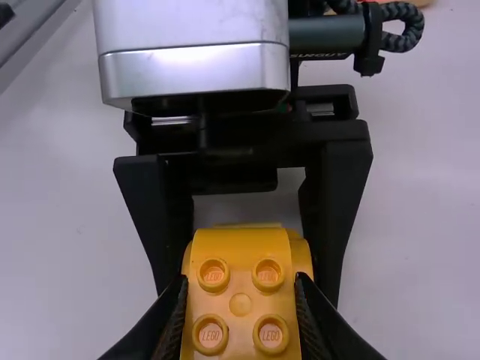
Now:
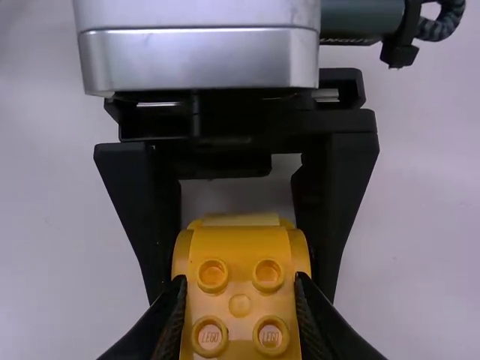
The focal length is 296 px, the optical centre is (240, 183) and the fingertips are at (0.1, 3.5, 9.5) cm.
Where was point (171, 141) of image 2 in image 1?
[182, 156]
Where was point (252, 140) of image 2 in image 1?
[254, 151]
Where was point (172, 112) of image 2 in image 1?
[184, 130]
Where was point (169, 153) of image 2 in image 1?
[181, 169]
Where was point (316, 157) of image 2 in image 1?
[314, 167]
